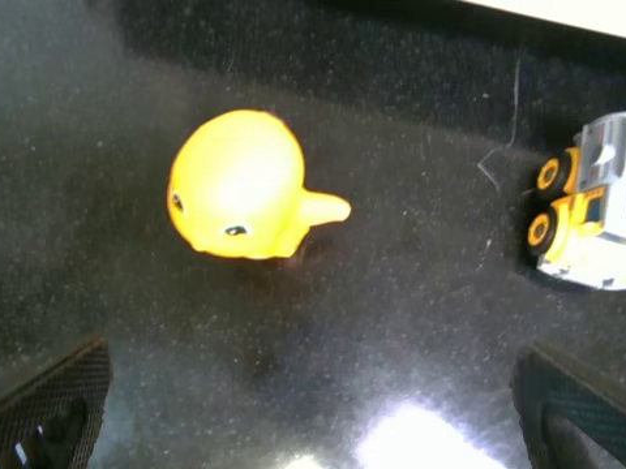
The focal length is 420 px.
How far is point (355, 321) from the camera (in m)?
0.294
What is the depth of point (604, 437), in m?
0.069
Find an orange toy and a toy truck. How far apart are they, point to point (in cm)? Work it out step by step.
Orange toy: at (245, 189), depth ≈ 18.1 cm
Toy truck: at (609, 196), depth ≈ 24.4 cm
Gap across the image ≈ 20.6 cm
Depth gap = 24.4 - 18.1 = 6.3 cm
Straight-line distance = sqrt(gap across the image^2 + depth gap^2) = sqrt(20.6^2 + 6.3^2) = 21.5 cm
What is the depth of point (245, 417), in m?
0.279
